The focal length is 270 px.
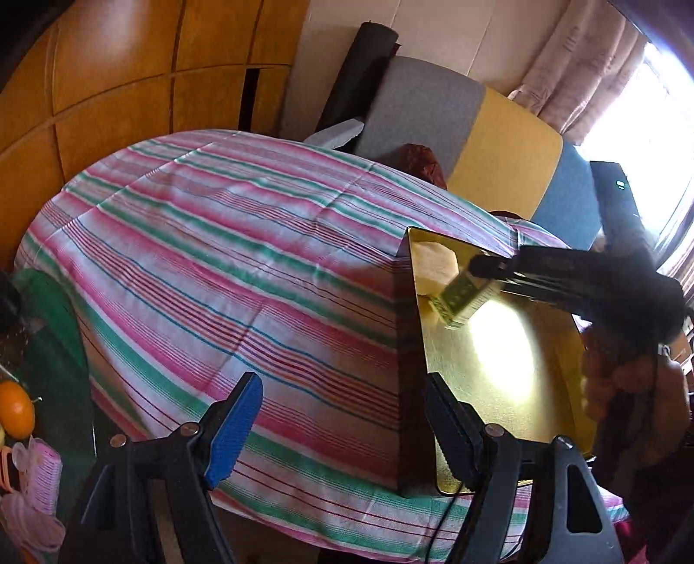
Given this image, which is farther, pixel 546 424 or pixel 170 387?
pixel 546 424

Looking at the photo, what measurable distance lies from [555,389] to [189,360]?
423mm

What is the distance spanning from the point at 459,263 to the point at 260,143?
1.530ft

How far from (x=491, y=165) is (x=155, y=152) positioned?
1056 mm

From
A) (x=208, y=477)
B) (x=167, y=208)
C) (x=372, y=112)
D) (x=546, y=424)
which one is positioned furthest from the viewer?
(x=372, y=112)

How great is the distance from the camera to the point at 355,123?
32.28 inches

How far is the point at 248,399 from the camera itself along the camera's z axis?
0.331ft

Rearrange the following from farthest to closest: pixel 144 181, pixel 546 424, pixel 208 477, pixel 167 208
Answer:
1. pixel 144 181
2. pixel 167 208
3. pixel 546 424
4. pixel 208 477

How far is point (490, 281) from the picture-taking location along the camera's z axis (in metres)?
0.188

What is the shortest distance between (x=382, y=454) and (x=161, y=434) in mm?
168

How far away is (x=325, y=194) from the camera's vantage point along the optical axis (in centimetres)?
39.3

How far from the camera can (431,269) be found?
270mm

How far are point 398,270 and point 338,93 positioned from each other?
0.999m

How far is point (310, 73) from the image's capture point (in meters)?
0.952

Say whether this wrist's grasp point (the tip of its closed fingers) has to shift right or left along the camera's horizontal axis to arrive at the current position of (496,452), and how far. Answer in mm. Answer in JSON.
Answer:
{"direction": "right", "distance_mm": 47}

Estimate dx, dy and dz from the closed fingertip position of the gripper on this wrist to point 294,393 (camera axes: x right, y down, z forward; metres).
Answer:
(-0.036, 0.036, 0.066)

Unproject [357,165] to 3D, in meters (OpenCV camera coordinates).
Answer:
(0.033, -0.272, 0.483)

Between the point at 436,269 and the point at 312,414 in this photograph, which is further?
the point at 436,269

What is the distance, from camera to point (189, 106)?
57.4 centimetres

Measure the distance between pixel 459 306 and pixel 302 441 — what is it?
0.556 ft

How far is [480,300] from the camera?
0.204 metres

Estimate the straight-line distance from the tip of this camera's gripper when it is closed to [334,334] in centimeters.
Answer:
11.1

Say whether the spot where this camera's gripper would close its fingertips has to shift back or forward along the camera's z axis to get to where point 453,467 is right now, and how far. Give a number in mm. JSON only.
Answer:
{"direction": "back", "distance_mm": 57}

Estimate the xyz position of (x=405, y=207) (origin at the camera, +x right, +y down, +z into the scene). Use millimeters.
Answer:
(111, -164, 429)

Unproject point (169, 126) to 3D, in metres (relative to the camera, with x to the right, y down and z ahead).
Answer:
(-0.526, -0.538, 0.557)

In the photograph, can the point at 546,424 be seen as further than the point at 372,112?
No

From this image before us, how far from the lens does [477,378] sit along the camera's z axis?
24.6 centimetres
